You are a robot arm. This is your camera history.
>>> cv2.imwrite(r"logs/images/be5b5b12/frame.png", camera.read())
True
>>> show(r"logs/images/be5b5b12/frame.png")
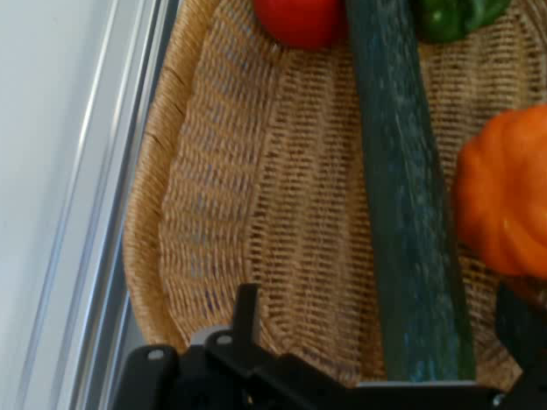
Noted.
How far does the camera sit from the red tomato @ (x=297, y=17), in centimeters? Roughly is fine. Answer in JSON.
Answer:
{"answer_cm": 32}
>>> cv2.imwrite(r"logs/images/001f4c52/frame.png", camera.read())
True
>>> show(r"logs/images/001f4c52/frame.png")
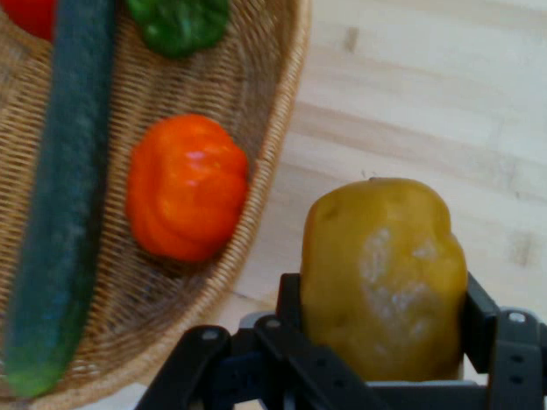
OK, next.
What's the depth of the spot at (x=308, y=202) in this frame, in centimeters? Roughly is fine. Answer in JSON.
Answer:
{"answer_cm": 35}
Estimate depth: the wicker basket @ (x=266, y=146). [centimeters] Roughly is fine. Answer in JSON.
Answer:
{"answer_cm": 28}
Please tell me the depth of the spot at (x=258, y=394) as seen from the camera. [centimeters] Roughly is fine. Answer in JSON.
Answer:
{"answer_cm": 13}
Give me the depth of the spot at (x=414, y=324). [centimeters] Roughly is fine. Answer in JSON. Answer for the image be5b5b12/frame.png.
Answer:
{"answer_cm": 23}
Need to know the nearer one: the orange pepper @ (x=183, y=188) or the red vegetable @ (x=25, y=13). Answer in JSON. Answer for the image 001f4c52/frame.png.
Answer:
{"answer": "orange pepper"}
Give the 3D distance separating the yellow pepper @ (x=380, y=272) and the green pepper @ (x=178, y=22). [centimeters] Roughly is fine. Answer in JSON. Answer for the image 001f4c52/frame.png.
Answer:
{"answer_cm": 26}
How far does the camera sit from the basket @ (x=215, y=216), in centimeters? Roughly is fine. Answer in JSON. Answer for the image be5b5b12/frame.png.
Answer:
{"answer_cm": 34}
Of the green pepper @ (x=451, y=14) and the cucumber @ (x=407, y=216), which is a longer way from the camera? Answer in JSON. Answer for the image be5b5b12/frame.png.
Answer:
{"answer": "green pepper"}
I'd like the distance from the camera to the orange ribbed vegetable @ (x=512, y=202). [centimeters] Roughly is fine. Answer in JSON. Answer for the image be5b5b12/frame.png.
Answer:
{"answer_cm": 24}
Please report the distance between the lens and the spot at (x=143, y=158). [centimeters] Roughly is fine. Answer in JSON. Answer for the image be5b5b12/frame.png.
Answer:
{"answer_cm": 31}
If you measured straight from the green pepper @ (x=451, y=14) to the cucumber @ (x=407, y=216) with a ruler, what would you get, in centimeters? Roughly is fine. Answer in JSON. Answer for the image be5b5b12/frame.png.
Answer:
{"answer_cm": 14}
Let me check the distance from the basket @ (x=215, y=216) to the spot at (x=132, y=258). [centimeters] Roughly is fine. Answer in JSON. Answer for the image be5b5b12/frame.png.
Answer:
{"answer_cm": 7}
